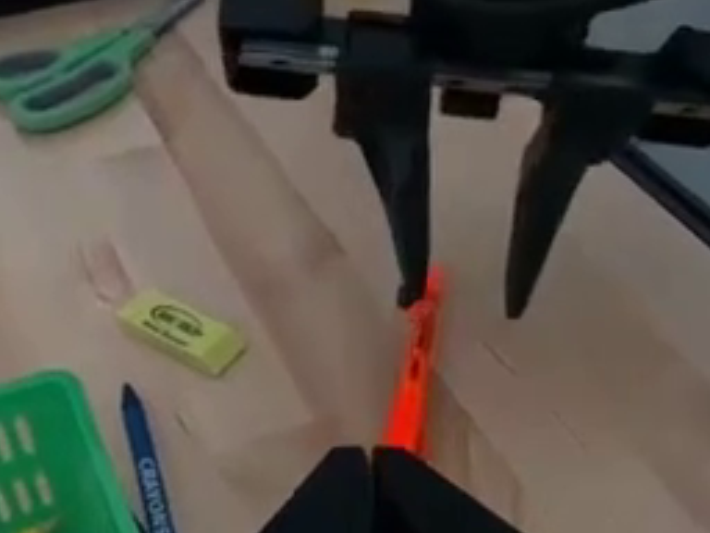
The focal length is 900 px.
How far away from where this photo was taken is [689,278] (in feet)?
1.299

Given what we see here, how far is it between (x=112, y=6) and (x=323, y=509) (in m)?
0.522

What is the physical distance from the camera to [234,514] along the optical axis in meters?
0.296

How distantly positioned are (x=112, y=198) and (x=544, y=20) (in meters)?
0.223

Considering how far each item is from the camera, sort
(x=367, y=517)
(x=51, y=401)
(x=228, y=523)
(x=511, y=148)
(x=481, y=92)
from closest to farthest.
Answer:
1. (x=367, y=517)
2. (x=51, y=401)
3. (x=228, y=523)
4. (x=481, y=92)
5. (x=511, y=148)

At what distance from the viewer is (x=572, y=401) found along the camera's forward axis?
341 mm

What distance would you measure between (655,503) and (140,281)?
219mm

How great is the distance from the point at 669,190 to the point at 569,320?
4.20 inches

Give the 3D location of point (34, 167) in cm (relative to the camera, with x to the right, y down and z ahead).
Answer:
(-15.6, -4.7, 43.2)

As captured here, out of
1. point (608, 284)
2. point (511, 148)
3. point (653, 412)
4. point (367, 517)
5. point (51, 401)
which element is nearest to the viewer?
point (367, 517)

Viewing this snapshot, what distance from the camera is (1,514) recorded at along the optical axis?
27.6 centimetres

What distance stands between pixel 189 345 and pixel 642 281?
19.4 centimetres

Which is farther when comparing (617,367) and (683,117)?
(617,367)

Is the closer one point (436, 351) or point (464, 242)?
point (436, 351)

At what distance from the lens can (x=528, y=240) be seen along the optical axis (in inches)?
12.22

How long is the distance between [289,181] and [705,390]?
0.206 metres

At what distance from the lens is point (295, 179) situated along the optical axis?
0.436 m

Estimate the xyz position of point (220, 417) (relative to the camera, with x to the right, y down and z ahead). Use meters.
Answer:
(-0.050, 0.056, 0.326)

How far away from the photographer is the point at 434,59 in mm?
296

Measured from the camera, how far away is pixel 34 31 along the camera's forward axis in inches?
20.78

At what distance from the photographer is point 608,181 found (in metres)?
0.445

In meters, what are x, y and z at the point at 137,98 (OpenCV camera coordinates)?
(-0.117, -0.089, 0.481)

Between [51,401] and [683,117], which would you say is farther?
[683,117]
